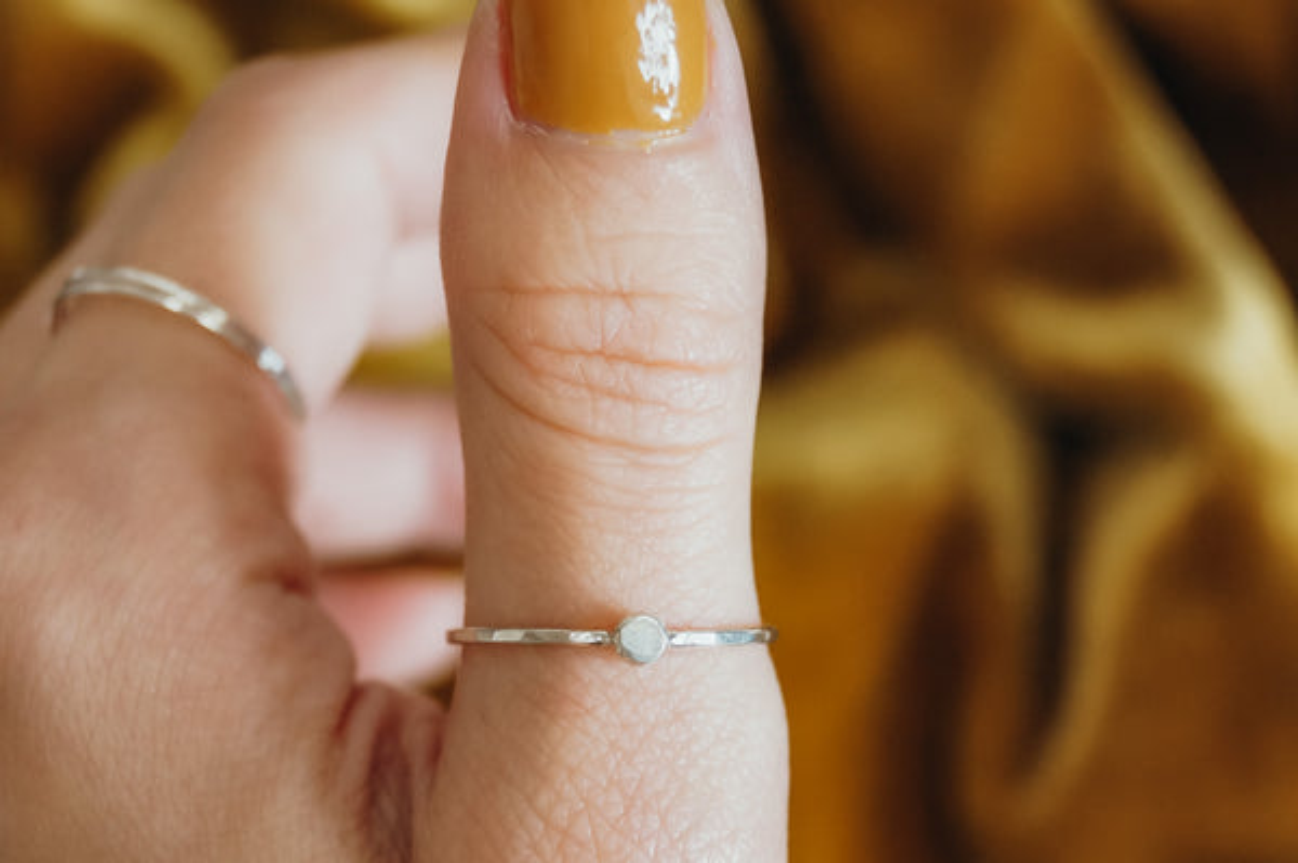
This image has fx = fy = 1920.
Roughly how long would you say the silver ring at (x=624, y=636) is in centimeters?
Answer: 2.0 cm.
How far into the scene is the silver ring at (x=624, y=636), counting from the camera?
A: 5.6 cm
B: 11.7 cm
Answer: B
